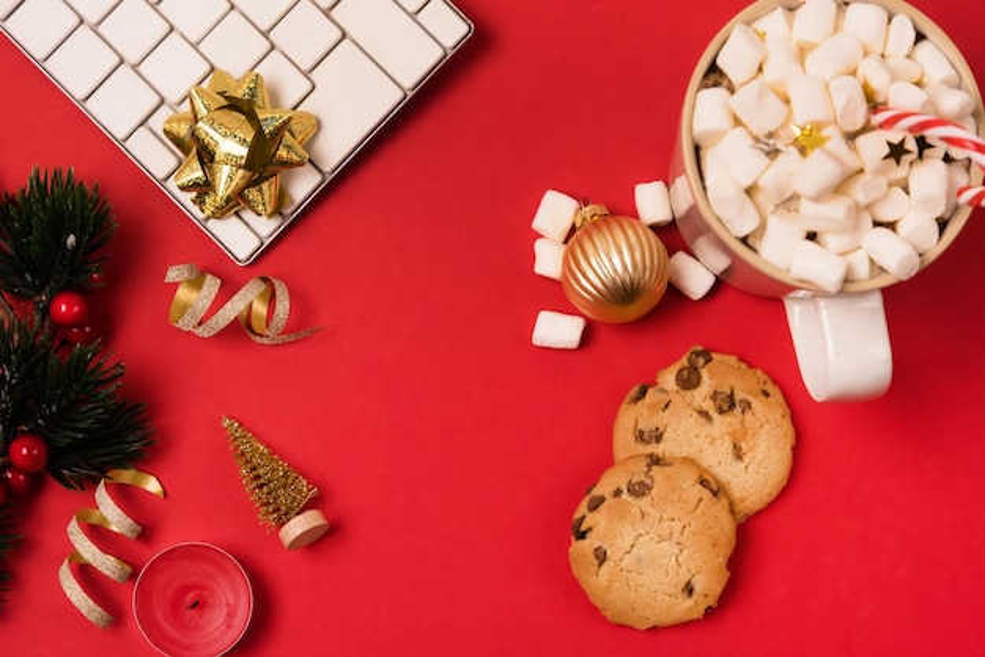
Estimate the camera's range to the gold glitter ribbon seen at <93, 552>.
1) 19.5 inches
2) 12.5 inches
1
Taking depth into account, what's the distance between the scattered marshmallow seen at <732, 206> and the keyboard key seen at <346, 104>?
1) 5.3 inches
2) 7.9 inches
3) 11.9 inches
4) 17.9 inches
1
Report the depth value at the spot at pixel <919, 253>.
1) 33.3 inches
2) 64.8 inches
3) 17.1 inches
3
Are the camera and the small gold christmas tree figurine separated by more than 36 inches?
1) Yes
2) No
2
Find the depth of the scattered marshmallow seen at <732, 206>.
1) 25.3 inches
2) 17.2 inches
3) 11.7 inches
2
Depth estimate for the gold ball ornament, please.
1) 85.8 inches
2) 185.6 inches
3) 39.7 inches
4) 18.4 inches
4
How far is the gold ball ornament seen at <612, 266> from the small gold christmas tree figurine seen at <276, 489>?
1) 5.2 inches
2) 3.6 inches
1
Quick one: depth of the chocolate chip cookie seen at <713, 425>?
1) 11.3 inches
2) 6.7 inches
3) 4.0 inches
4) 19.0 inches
4
